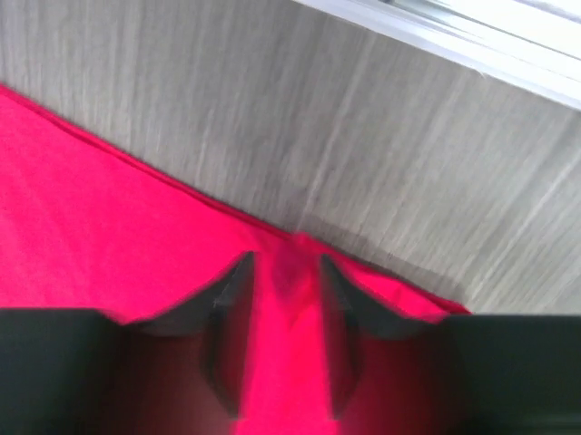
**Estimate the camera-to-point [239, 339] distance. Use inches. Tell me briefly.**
Maybe 3.9 inches.

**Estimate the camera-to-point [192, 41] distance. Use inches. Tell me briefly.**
Maybe 6.0 inches.

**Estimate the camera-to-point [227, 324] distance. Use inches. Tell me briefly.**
Maybe 3.2 inches.

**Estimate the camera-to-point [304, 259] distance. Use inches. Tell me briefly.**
Maybe 7.1 inches.

